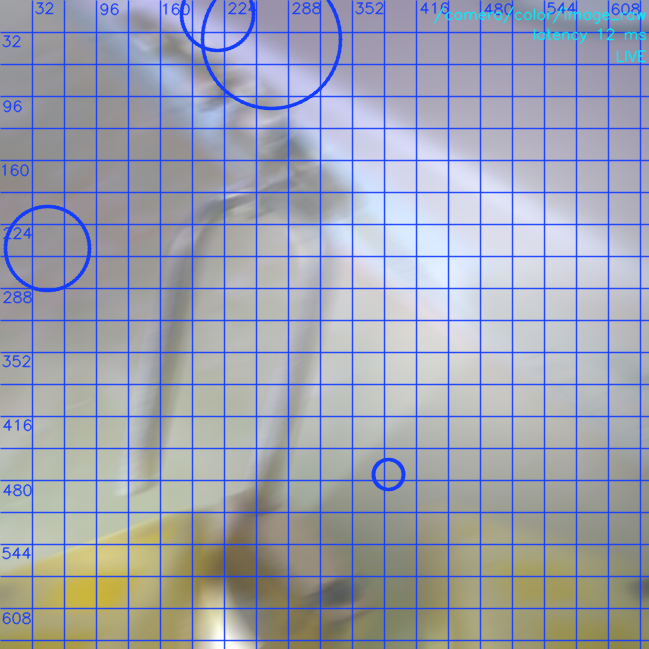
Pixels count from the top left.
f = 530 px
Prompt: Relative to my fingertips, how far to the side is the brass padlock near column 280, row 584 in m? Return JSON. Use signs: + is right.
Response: {"right_m": -0.005}

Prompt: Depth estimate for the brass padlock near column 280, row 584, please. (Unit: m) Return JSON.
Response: {"estimate_m": 0.079}

